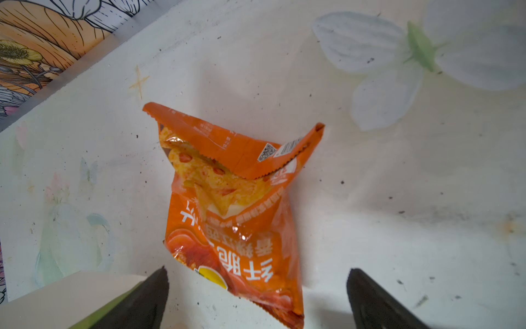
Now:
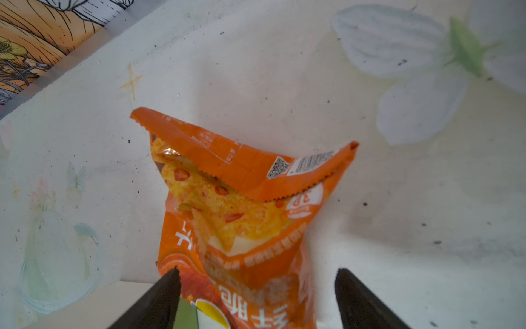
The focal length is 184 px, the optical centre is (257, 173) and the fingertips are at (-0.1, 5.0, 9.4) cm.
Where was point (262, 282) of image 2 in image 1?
[250, 236]
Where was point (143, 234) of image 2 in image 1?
[151, 220]
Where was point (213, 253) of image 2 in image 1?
[211, 217]
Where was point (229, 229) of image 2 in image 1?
[224, 200]
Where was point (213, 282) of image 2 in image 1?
[212, 245]
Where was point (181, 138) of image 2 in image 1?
[184, 127]
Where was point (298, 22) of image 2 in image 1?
[284, 27]
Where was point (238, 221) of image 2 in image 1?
[232, 194]
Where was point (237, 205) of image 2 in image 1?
[232, 182]
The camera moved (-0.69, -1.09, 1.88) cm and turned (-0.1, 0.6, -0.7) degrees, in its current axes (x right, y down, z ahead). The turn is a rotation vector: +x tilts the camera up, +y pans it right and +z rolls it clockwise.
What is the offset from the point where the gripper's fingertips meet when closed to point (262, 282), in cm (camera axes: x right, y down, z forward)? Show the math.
Match in image 1: (250, 236)
Lens distortion: small
With the camera's turn undone = (250, 236) rotated by (0.1, -0.6, 0.7) degrees = (247, 236)
Shift in y = 236 - 282 = -46 px
Pixels from centre = 236 - 173 = 63 px
Depth = (focal length × move down - pixels from centre × move ahead) / shift = (184 × (-1.09) - 63 × 1.88) / (-46) = (-200.56 - 118.44) / (-46) = -319 / (-46) = 6.9 cm
Right of the camera ≈ 0.2 cm
Down from the camera ≈ 3.8 cm
Offset = (right, down, depth) - fingertips = (0.2, 3.8, 6.9) - (-0.1, 5.0, 9.4) = (0.3, -1.2, -2.5) cm
Between the fingers? no
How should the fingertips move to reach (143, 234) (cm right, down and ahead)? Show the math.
Match in image 1: (151, 220)
Lens distortion: small
With the camera's turn undone = (151, 220) rotated by (0.1, -0.6, 0.7) degrees = (148, 219)
Shift in y = 219 - 234 = -15 px
Pixels from centre = 219 - 173 = 46 px
Depth = (focal length × move down - pixels from centre × move ahead) / shift = (184 × (-1.09) - 46 × 1.88) / (-15) = (-200.56 - 86.48) / (-15) = -287.04 / (-15) = 19.1 cm
Right of the camera ≈ -11.8 cm
Down from the camera ≈ 5.9 cm
Offset = (right, down, depth) - fingertips = (-11.8, 5.9, 19.1) - (-0.1, 5.0, 9.4) = (-11.7, 0.9, 9.7) cm
Between the fingers? no
